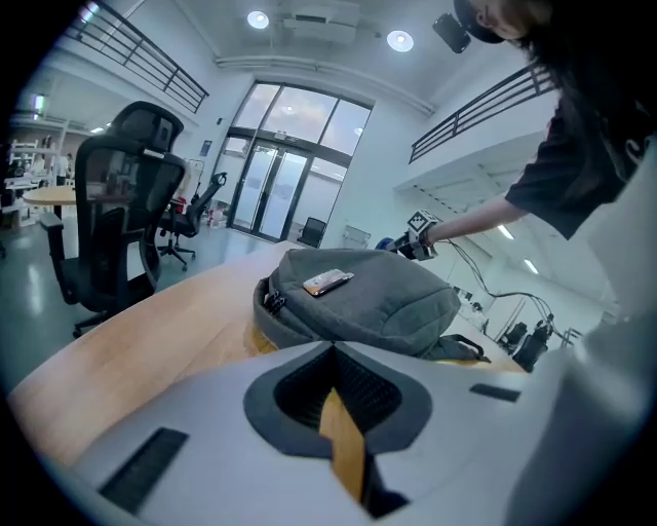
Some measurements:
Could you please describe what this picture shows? A fisheye view from a gripper shows a grey bag with a small shiny object on top resting on a wooden table, with a person reaching in from the right and a bright, high-ceilinged room with office chairs and glass doors behind.
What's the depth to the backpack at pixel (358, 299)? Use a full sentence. In this image, the depth of the backpack at pixel (358, 299) is roughly 0.20m.
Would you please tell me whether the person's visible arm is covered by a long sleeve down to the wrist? No, the person is wearing a short dark sleeve, and the forearm is bare.
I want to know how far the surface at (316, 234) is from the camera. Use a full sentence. The picture puts the surface at (316, 234) at a depth of 3.68m.
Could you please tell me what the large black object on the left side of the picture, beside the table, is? It is a black office chair with armrests.
